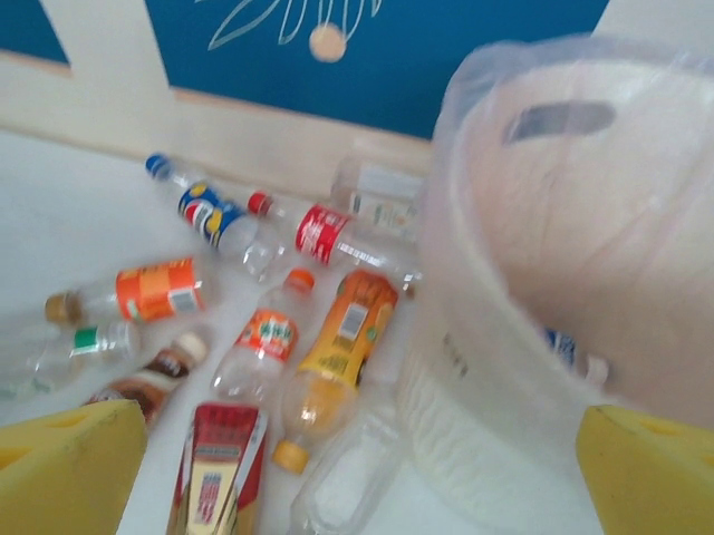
The vertical direction in the picture that takes the white cap @ (190,340) to the large round cream-white lined bin @ (569,212) is up.
Compared with the white cap @ (190,340), the large round cream-white lined bin @ (569,212) sits to the right in the photo.
